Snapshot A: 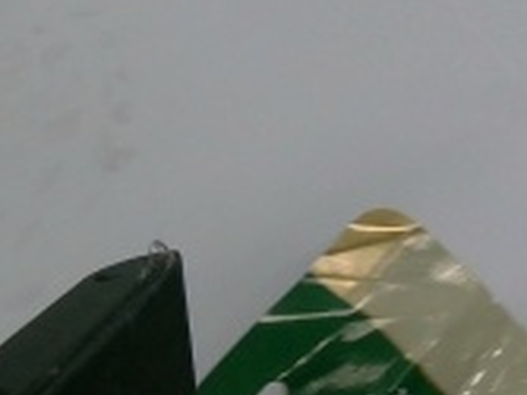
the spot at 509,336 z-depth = 17.1cm
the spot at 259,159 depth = 23.5cm
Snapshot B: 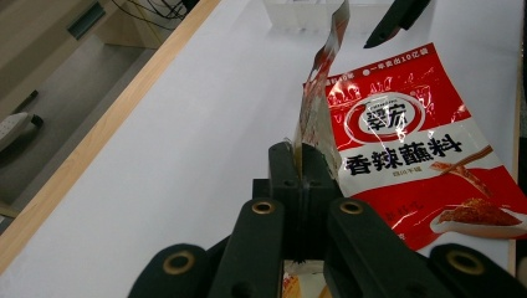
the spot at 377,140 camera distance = 29.4cm
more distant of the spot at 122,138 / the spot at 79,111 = the spot at 79,111
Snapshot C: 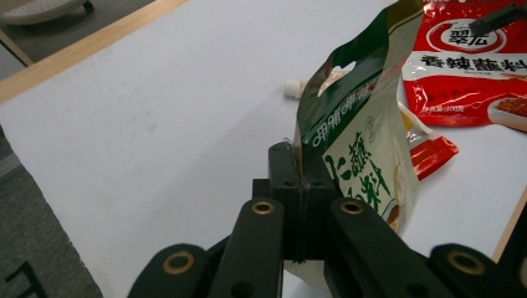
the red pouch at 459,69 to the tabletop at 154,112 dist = 35.3cm
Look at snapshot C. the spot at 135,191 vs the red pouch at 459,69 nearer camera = the spot at 135,191
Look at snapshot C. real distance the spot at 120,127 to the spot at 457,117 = 36.0cm
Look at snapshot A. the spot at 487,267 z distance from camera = 18.7cm
